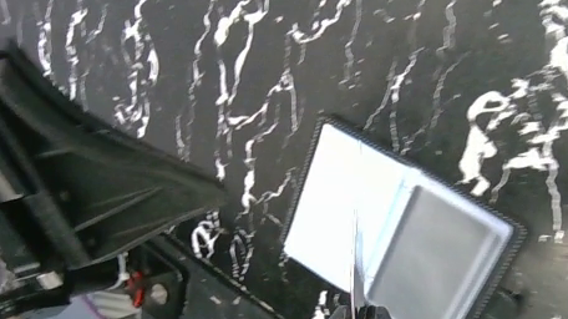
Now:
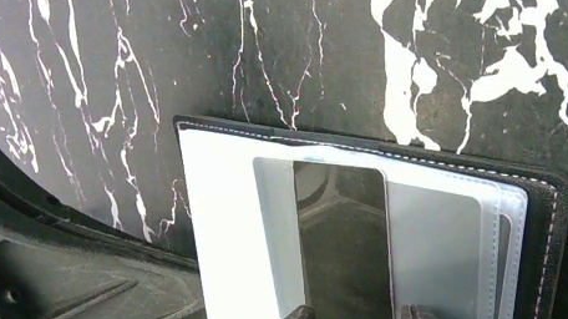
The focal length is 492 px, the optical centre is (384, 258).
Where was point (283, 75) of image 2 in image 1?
[406, 127]
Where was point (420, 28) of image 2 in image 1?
[492, 128]
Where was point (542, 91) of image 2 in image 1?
[543, 169]
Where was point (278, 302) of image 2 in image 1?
[358, 254]
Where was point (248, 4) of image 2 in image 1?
[394, 87]
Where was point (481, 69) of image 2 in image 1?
[517, 153]
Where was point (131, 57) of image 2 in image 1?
[289, 88]
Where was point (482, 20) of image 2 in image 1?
[523, 133]
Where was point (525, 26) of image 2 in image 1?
[542, 141]
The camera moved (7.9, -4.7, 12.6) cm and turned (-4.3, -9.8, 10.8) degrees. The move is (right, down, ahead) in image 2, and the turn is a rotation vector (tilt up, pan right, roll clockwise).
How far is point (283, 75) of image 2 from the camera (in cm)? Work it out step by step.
In image 1: (406, 127)
Lens distortion: small
With the camera's turn undone = (406, 127) rotated by (4.3, 9.8, -10.8) degrees = (463, 74)
Parallax in x = 463 - 283 = 180 px
Pixels from centre = 463 - 384 = 79 px
Depth = (focal length * move right - pixels from centre * move ahead) / parallax = (492 * 7.9 - 79 * 12.6) / 180 = (3886.8 - 995.4) / 180 = 2891.4 / 180 = 16.1 cm
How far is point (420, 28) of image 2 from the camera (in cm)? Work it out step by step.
In image 1: (492, 128)
Lens distortion: small
With the camera's turn undone = (492, 128) rotated by (4.3, 9.8, -10.8) degrees = (555, 52)
Parallax in x = 555 - 420 = 135 px
Pixels from centre = 555 - 384 = 171 px
Depth = (focal length * move right - pixels from centre * move ahead) / parallax = (492 * 7.9 - 171 * 12.6) / 135 = (3886.8 - 2154.6) / 135 = 1732.2 / 135 = 12.8 cm
